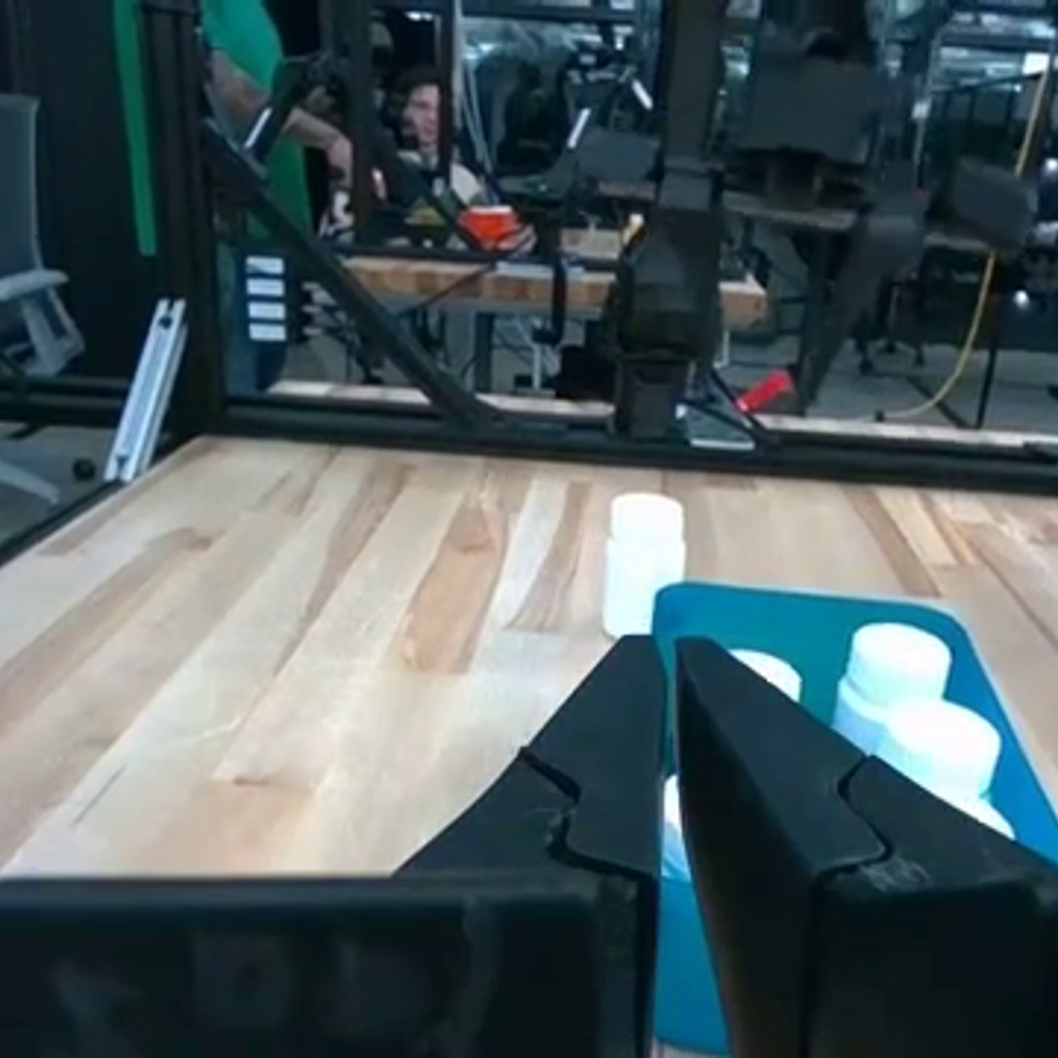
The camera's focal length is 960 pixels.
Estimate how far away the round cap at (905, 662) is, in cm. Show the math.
Physical size ≈ 3.1 cm
Endpoints: (850, 662), (950, 662)
Apparent size = 950 - 850 = 100 px
Distance from the camera = focal length · physical size / apparent size = 960 · 3.1 / 100 = 29.8 cm
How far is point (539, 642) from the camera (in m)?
0.492
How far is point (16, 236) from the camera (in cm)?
244.3
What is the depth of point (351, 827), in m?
0.352
